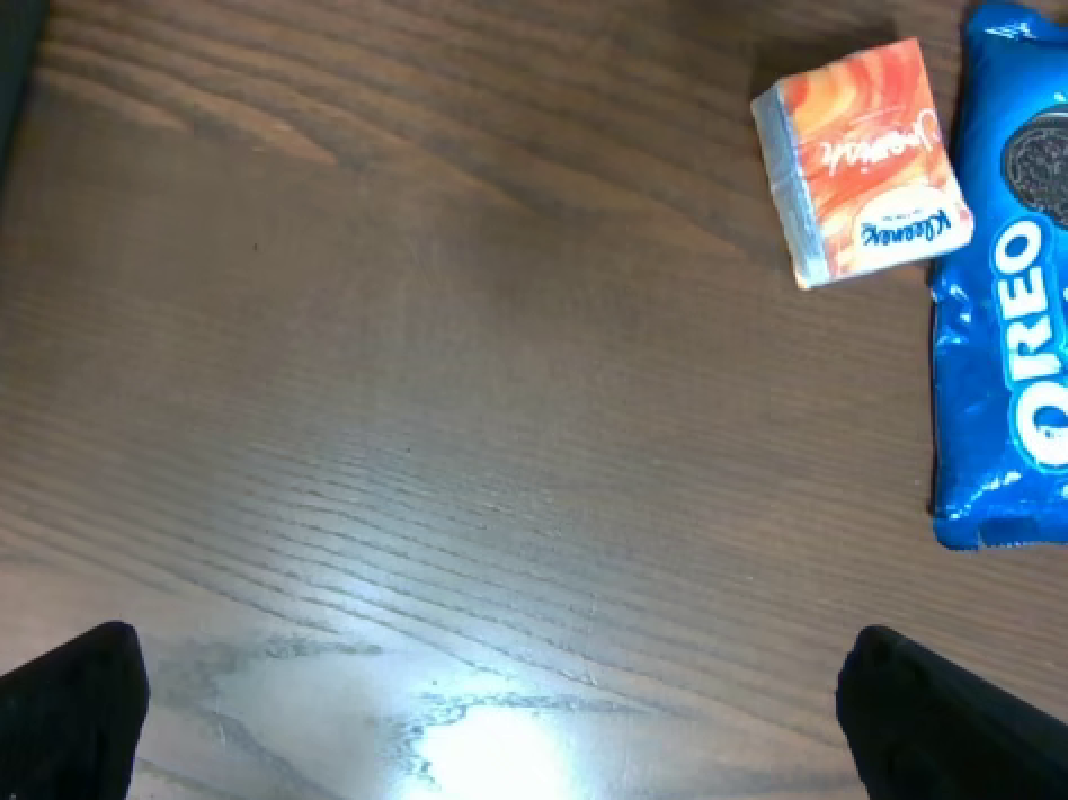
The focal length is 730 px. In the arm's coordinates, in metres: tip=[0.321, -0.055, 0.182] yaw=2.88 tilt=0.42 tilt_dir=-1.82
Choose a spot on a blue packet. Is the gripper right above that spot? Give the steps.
Blue packet: pixel (1060, 80)
Where the gripper would land: (489, 474)
Gap right in the image ≈ 0.192 m
Gap up in the image ≈ 0.140 m
Image right, in the arm's axes = (cos(yaw), sin(yaw)) = (cos(2.88), sin(2.88)) = (-0.966, 0.259)
Image up, in the arm's axes = (-sin(yaw), cos(yaw)) = (-0.259, -0.966)
Move = gap right · image right + gap up · image up = 0.192 · (-0.966, 0.259) + 0.140 · (-0.259, -0.966) = (-0.222, -0.086) m
New position = tip + move = (0.321, -0.055) + (-0.222, -0.086) = (0.099, -0.141) m
Length of the move = √((-0.222)² + (-0.086)²) = 0.238 m
Lined up (within 0.02 m)? 0.238 ≥ 0.02, so no
